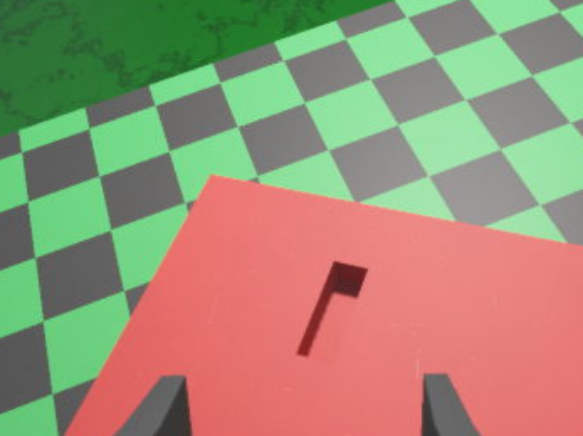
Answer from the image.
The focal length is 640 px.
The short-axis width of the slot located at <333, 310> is 1.4 cm.
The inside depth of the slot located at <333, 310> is 1.2 cm.
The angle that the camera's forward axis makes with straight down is 39°.
